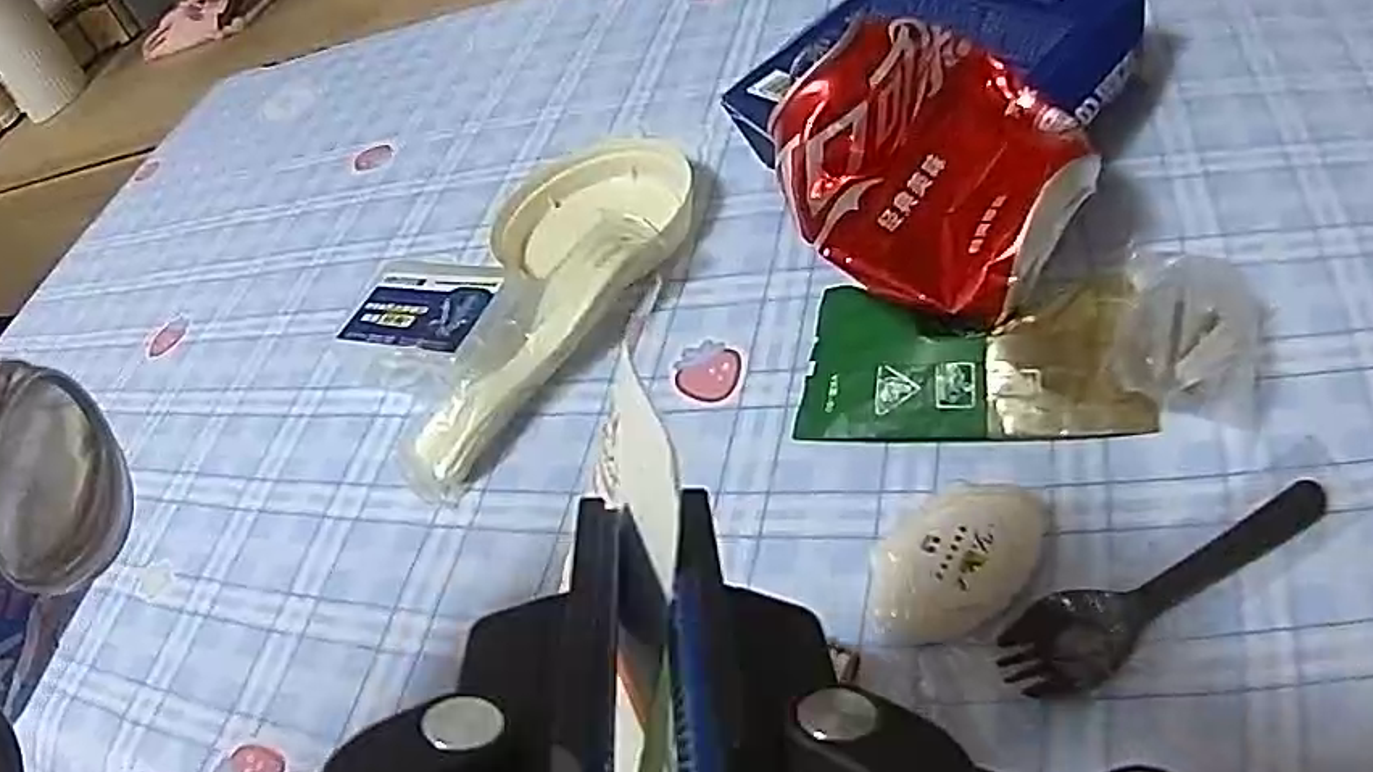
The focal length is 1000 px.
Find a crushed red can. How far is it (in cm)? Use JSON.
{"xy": [924, 165], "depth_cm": 31.9}
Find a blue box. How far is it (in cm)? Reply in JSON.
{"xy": [1067, 26], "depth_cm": 36.0}
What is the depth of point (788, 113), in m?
0.308
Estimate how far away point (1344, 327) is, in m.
0.259
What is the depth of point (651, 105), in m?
0.502
